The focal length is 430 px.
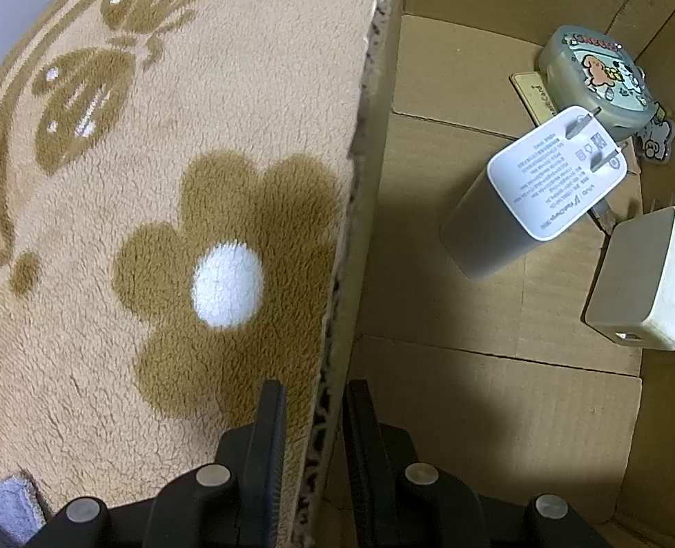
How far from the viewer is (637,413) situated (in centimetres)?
14.9

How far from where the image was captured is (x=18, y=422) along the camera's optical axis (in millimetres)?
160

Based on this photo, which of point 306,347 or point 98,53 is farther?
point 98,53

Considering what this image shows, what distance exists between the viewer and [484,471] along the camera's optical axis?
0.486ft

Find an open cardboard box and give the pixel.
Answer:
(373, 61)

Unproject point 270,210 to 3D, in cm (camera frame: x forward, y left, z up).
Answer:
(17.8, 2.8, 2.7)

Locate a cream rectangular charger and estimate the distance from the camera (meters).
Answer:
(649, 278), 0.124 meters

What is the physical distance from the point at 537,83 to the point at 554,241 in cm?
8.3

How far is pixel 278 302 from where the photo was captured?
0.552ft

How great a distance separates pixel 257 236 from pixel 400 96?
0.298ft

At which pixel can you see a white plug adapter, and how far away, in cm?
(538,194), 10.9 cm

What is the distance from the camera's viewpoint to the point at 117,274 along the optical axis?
0.176m

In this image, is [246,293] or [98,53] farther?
[98,53]

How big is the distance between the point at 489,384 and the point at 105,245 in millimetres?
180

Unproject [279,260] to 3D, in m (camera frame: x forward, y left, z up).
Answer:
(0.172, 0.023, 0.005)

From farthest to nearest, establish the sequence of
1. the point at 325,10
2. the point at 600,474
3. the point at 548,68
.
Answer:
1. the point at 325,10
2. the point at 548,68
3. the point at 600,474

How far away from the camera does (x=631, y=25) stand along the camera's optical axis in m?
0.148

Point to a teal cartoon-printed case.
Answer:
(593, 76)

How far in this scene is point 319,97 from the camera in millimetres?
189

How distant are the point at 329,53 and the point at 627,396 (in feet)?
0.707

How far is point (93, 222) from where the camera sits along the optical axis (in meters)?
0.184
